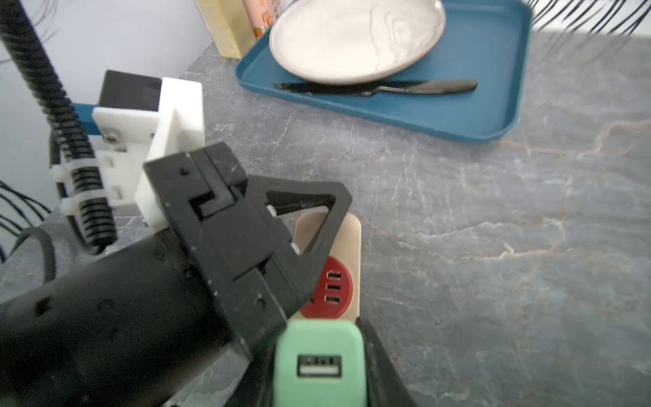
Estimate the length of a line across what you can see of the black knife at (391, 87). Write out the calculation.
Real size ≈ 19.7 cm
Edges: (286, 90), (476, 86)
Size in the image = √((476 − 286)² + (90 − 86)²) = 190 px
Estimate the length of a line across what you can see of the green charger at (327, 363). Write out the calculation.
Real size ≈ 2.6 cm
Edges: (275, 363), (365, 363)
Size in the image = 365 − 275 = 90 px
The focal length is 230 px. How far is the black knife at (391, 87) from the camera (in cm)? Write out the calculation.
Distance = focal length × real size ÷ size in the image = 230 × 19.7 ÷ 190 = 23.8 cm
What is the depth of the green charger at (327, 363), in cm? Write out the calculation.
Distance = focal length × real size ÷ size in the image = 230 × 2.6 ÷ 90 = 6.6 cm
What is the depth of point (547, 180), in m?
0.18
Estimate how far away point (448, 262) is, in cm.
16.1
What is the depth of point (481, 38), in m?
0.26
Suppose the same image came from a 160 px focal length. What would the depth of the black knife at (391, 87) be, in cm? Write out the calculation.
Distance = focal length × real size ÷ size in the image = 160 × 19.7 ÷ 190 = 16.6 cm
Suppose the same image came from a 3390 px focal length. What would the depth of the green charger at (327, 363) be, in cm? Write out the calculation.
Distance = focal length × real size ÷ size in the image = 3390 × 2.6 ÷ 90 = 97.9 cm
